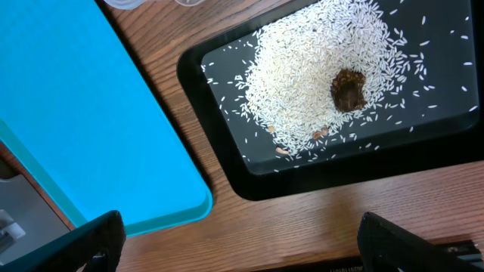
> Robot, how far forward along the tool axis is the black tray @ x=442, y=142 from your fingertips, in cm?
About 15.4 centimeters
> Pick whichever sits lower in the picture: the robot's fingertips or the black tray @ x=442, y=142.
The robot's fingertips
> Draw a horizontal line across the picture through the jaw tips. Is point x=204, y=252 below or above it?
Below
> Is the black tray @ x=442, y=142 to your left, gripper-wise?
No
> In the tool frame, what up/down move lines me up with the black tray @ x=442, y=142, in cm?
Down by 4.0 centimeters
